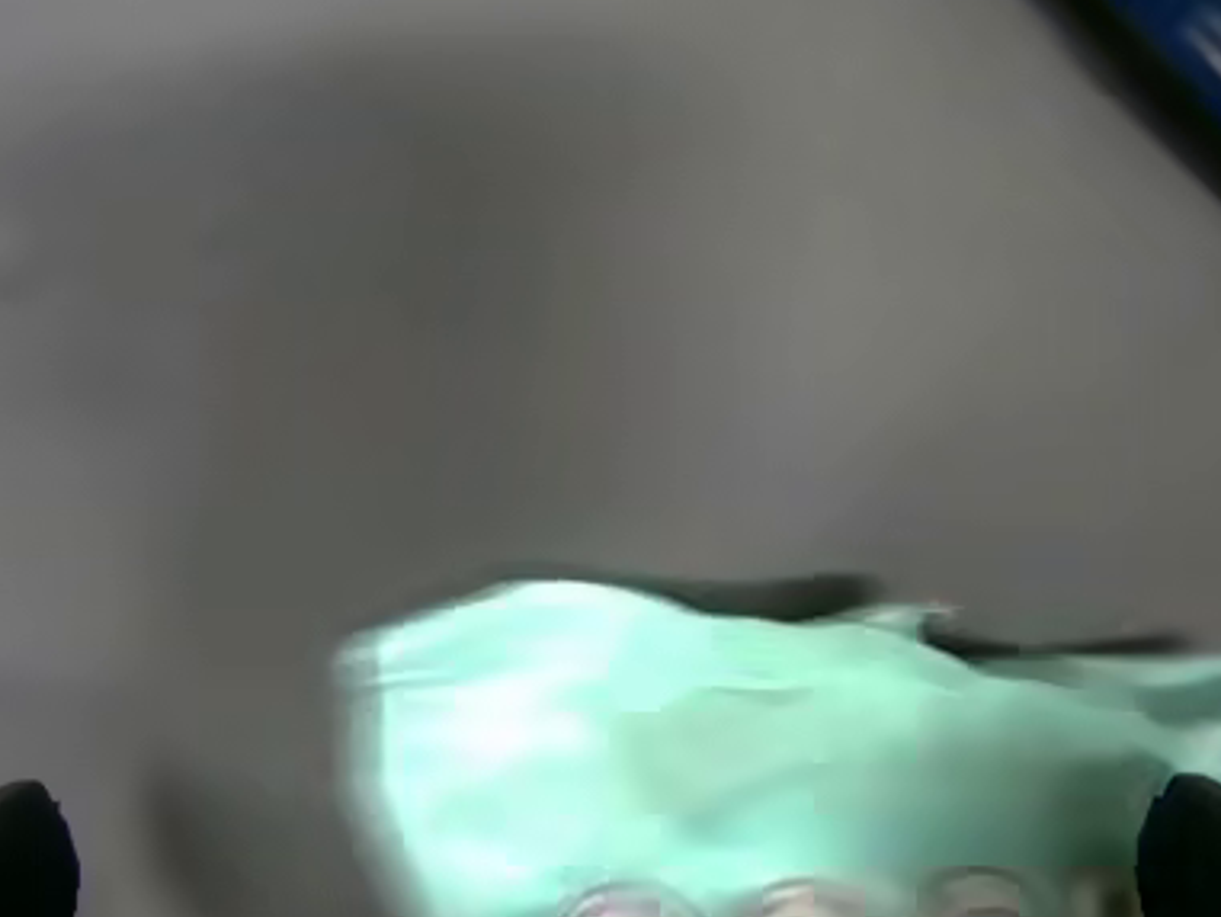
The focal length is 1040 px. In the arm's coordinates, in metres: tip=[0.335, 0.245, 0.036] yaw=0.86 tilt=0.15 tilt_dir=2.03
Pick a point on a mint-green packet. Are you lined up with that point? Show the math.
Mint-green packet: at (777, 755)
Going straight down, the gripper lands at: (602, 817)
Offset right in the image: about 0.017 m
Offset up in the image: about 0.005 m
Image right, in the arm's axes = (cos(yaw), sin(yaw)) = (cos(0.86), sin(0.86)) = (0.652, 0.758)
Image up, in the arm's axes = (-sin(yaw), cos(yaw)) = (-0.758, 0.652)
Move = offset right * image right + offset up * image up = 0.017 * (0.652, 0.758) + 0.005 * (-0.758, 0.652) = (0.007, 0.016) m
Goal = tip + move = (0.335, 0.245) + (0.007, 0.016) = (0.342, 0.261) m
Distance to move = sqrt(0.007^2 + 0.016^2) = 0.017 m
Lined up (within 0.02 m)? 0.017 < 0.02, so yes
